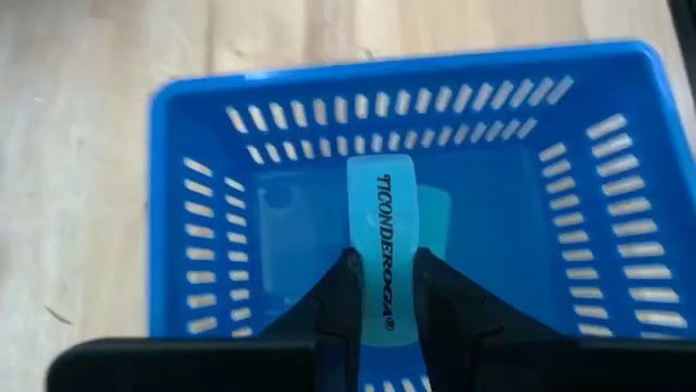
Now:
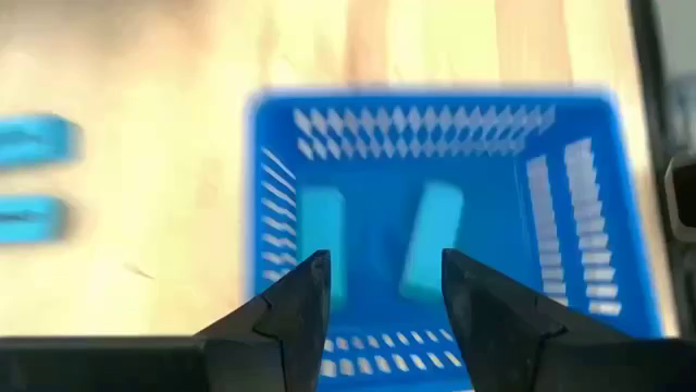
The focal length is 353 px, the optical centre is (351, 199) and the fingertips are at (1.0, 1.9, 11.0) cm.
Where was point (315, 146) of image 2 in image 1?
[263, 147]
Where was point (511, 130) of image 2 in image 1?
[514, 108]
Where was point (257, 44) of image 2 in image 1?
[204, 42]
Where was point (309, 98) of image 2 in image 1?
[234, 84]
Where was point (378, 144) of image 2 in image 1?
[344, 139]
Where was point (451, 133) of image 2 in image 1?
[434, 118]
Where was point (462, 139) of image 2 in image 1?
[451, 126]
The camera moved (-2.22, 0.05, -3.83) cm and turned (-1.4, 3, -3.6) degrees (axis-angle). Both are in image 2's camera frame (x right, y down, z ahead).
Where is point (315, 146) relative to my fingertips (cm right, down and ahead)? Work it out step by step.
Match in image 1: (263, 147)
Lens distortion: small
With the camera's turn undone = (263, 147) rotated by (1.4, -3, 3.6) degrees = (246, 131)
Disparity in x = 246 - 315 = -69 px
Pixels from centre = 246 - 351 = -105 px
Depth = (focal length · move right - pixels from centre · move ahead) / disparity = (353 · (-2.22) - (-105) · (-3.83)) / (-69) = (-783.66 - 402.15) / (-69) = -1185.81 / (-69) = 17.2 cm
Right of the camera = (x - centre x) · depth / focal length = (315 - 351) · 17.2 / 353 = -1.8 cm
Down from the camera = (y - centre y) · depth / focal length = (146 - 199) · 17.2 / 353 = -2.6 cm
From the fingertips = (right, down, depth) - fingertips = (-1.8, -2.6, 17.2) - (1.0, 1.9, 11.0) = (-2.8, -4.5, 6.2) cm
Between the fingers? no
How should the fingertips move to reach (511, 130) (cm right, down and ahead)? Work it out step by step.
Match in image 1: (514, 108)
Lens distortion: small
With the camera's turn undone = (514, 108) rotated by (1.4, -3, 3.6) degrees = (499, 111)
Disparity in y = 111 - 130 = -19 px
Pixels from centre = 111 - 199 = -88 px
Depth = (focal length · move down - pixels from centre · move ahead) / disparity = (353 · 0.05 - (-88) · (-3.83)) / (-19) = (17.65 - 337.04) / (-19) = -319.39 / (-19) = 16.8 cm
Right of the camera = (x - centre x) · depth / focal length = (511 - 351) · 16.8 / 353 = 7.6 cm
Down from the camera = (y - centre y) · depth / focal length = (130 - 199) · 16.8 / 353 = -3.3 cm
From the fingertips = (right, down, depth) - fingertips = (7.6, -3.3, 16.8) - (1.0, 1.9, 11.0) = (6.6, -5.2, 5.8) cm
Between the fingers? no
